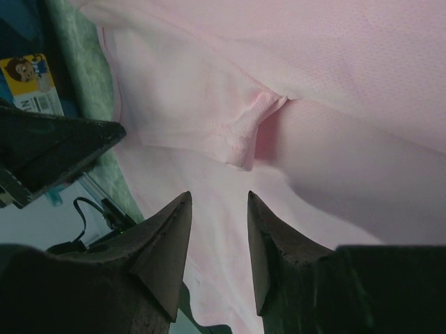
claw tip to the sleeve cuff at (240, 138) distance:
35 millimeters.
